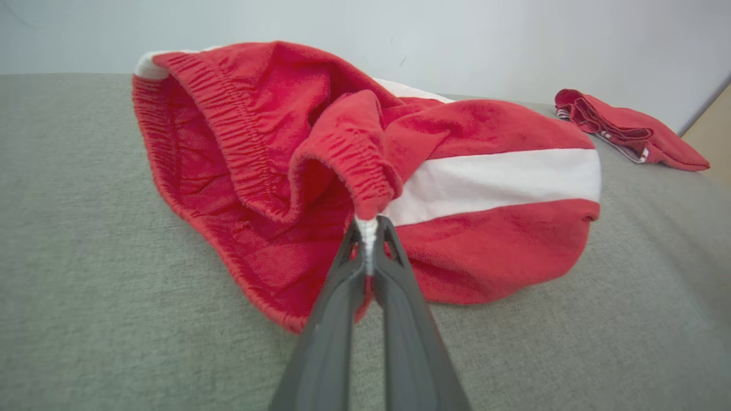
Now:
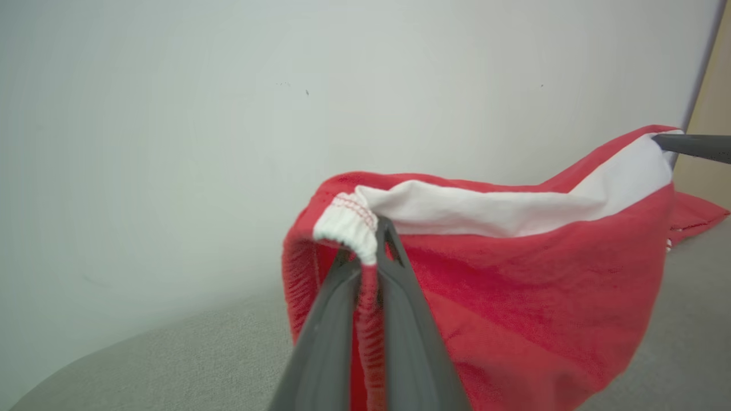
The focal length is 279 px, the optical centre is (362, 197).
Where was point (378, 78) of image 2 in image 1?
out of view
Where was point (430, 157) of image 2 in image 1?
[442, 17]
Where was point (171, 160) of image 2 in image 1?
out of view
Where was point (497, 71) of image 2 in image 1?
out of view
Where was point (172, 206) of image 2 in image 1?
out of view
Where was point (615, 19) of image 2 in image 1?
out of view
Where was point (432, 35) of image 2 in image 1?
out of view
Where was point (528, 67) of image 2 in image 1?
out of view
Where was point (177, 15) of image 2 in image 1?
out of view
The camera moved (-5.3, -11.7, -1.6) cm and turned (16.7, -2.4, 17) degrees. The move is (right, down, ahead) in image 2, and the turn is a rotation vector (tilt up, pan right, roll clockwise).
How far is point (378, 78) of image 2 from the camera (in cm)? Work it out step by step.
Same point in image 1: out of view, so can't triangulate
Estimated depth ≈ 47.5 cm
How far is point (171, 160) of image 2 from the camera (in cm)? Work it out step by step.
Same point in image 1: out of view, so can't triangulate
Estimated depth ≈ 39.3 cm
